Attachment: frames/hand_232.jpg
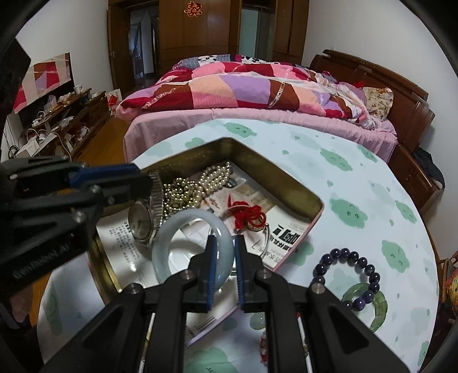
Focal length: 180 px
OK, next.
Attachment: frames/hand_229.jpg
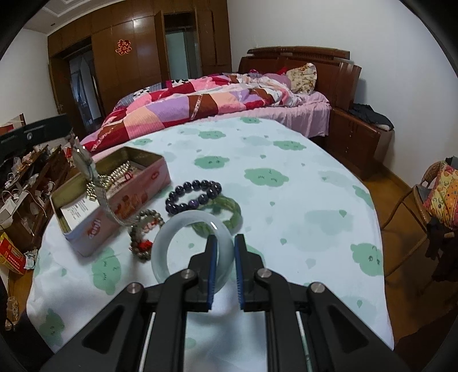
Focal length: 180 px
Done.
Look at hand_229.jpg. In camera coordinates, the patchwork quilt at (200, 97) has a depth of 0.97 m.
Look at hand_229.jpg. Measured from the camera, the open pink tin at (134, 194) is 0.23 m away.
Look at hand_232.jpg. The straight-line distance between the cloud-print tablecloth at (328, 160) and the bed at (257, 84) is 0.69 m.
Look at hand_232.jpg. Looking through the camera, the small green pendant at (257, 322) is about 0.12 m away.
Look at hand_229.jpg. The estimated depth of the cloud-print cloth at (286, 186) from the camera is 0.25 m.
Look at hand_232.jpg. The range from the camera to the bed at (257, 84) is 0.74 m.
